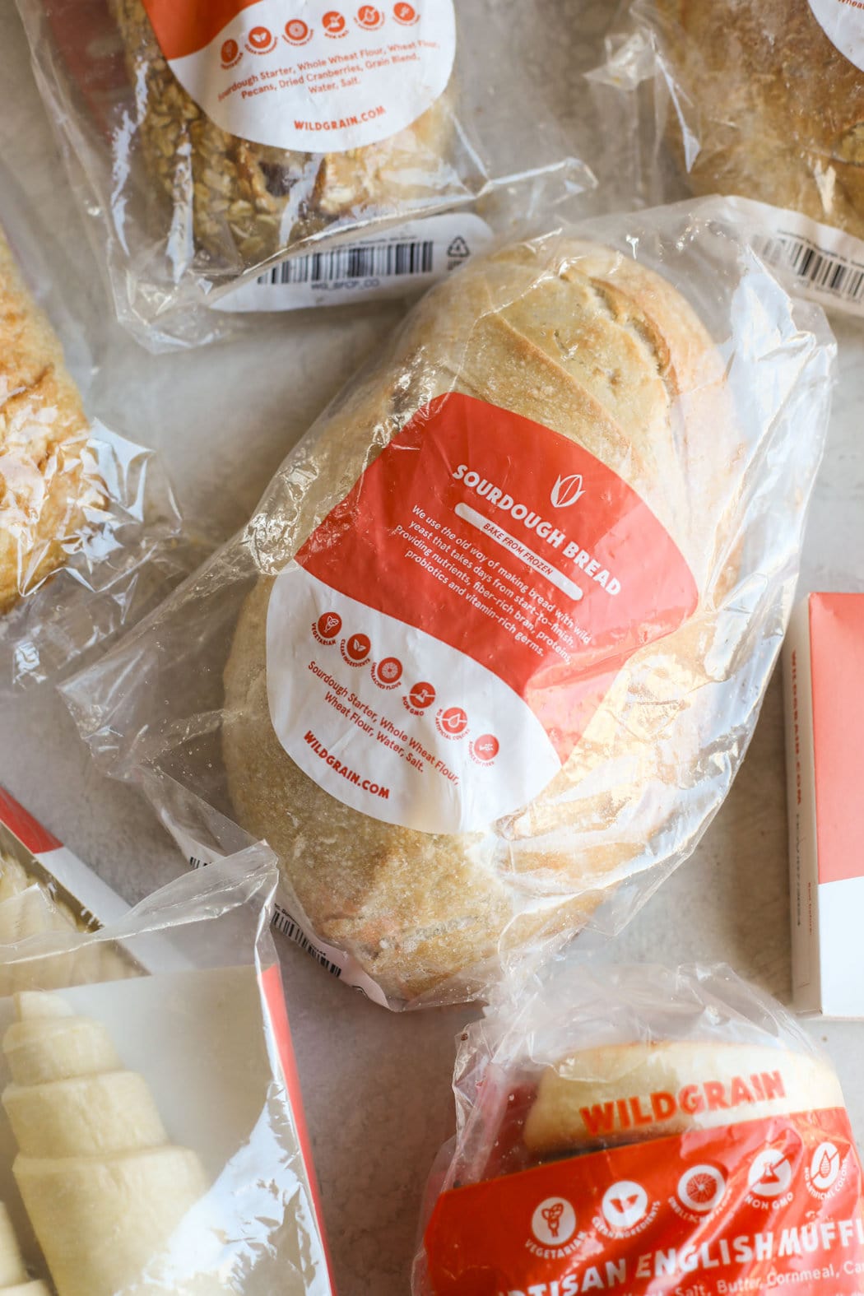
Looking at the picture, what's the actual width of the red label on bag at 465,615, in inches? roughly 3.8 in
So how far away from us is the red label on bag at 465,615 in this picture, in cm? About 48.2 cm from the camera.
